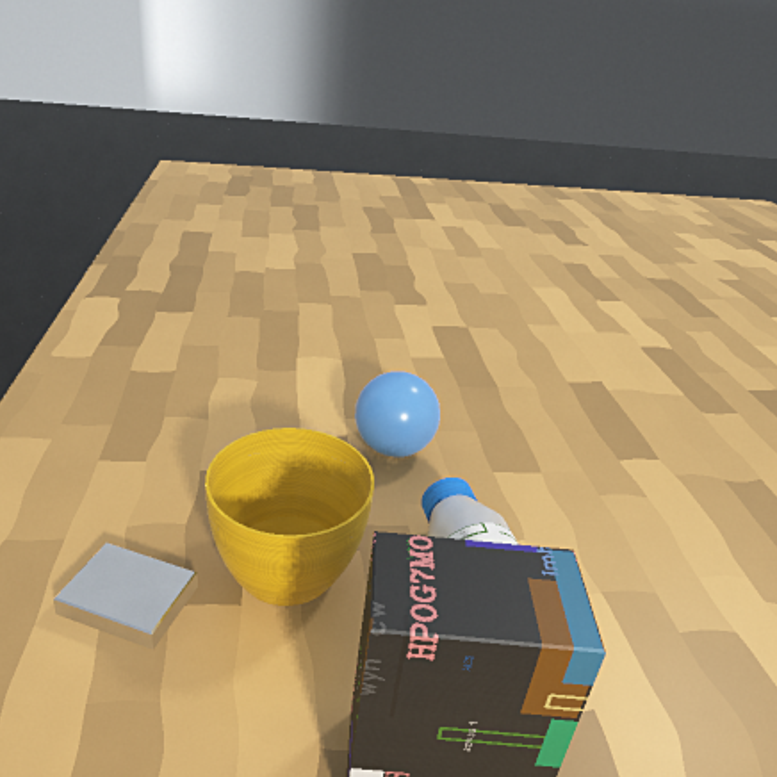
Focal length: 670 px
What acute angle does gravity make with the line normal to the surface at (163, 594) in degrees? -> About 0 degrees.
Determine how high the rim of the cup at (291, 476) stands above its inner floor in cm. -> About 5.3 cm.
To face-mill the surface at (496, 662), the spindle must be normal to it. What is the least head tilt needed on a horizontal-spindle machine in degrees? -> About 0 degrees.
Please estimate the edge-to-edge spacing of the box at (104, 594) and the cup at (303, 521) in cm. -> About 1.4 cm.
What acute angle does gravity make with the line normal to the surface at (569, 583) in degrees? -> About 0 degrees.
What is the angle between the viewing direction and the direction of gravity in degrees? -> About 58 degrees.
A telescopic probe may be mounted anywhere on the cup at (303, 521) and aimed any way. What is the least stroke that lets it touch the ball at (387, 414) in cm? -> About 6.0 cm.
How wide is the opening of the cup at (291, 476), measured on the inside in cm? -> About 7.9 cm.
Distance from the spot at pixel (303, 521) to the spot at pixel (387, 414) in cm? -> About 8.5 cm.
